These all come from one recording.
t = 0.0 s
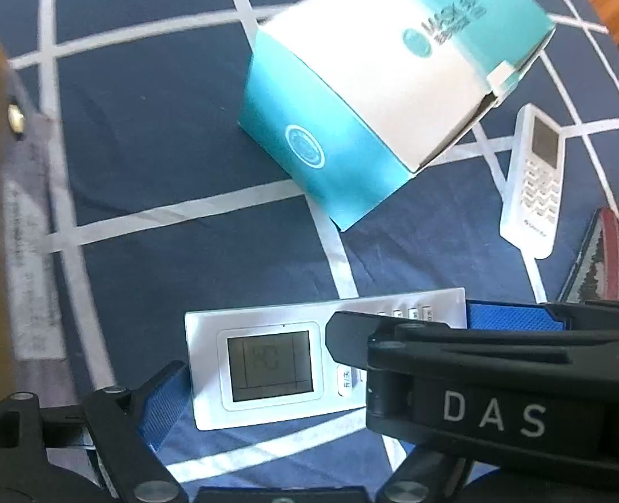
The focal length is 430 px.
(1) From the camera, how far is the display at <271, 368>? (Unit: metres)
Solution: about 0.146 m
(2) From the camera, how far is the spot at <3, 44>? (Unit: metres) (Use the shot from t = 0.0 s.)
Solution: about 0.245 m
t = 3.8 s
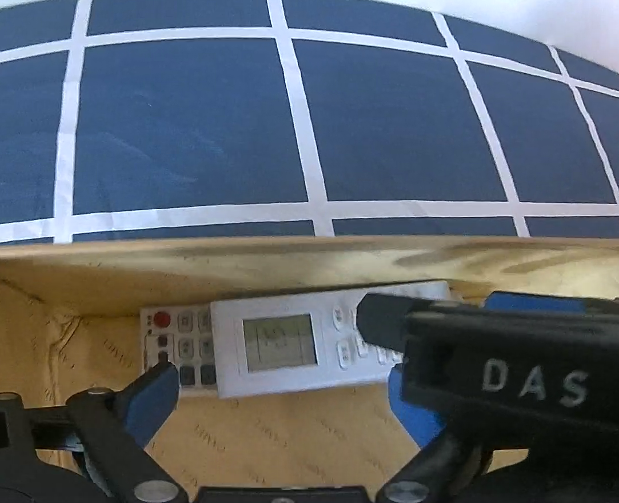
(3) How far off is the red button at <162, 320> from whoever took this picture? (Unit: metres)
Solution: about 0.199 m
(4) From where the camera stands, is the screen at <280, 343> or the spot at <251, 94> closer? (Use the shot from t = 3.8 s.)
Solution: the screen at <280, 343>
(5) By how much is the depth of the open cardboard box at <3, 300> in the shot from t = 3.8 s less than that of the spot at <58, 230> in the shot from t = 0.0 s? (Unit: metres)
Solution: 0.096 m
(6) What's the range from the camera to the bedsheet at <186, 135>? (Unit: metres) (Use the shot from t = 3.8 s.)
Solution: about 0.259 m
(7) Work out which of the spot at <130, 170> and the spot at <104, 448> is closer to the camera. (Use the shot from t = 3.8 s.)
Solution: the spot at <104, 448>
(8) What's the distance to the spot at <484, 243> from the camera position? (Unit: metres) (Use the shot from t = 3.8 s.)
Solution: about 0.147 m
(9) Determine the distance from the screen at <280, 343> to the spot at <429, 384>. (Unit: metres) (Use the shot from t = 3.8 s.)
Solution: about 0.107 m
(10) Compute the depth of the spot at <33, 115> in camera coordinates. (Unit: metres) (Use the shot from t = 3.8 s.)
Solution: about 0.237 m
